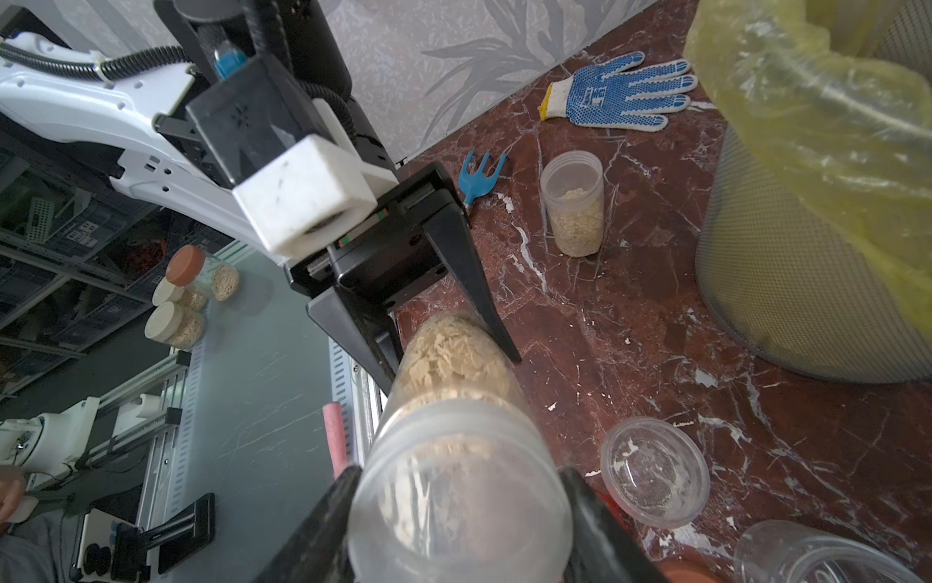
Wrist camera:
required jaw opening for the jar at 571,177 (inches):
2.6
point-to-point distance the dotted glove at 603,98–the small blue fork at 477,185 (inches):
9.4
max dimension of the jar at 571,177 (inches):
4.9
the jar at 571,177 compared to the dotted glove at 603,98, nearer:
jar
